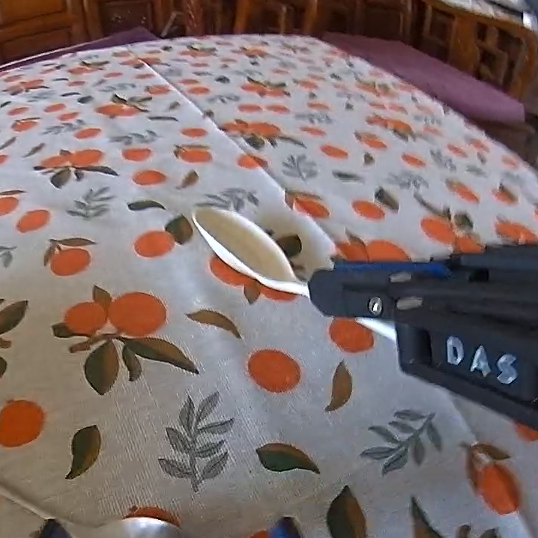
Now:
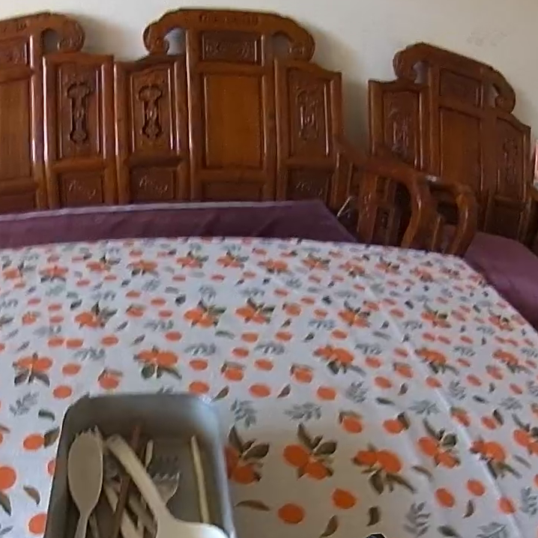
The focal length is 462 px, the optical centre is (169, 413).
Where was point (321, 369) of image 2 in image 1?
[40, 185]
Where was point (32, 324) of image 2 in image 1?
out of view
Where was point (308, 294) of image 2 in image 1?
[58, 101]
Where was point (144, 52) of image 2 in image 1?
out of view
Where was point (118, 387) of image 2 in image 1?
out of view
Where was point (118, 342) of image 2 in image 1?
out of view
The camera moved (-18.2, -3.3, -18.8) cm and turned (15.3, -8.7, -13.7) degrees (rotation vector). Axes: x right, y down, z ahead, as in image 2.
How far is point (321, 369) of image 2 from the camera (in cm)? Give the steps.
Match in image 1: (40, 185)
Lens distortion: too large to triangulate
Estimated depth ~ 49.2 cm
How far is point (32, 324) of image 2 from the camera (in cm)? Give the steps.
Match in image 1: out of view, so can't triangulate
Estimated depth ~ 57.1 cm
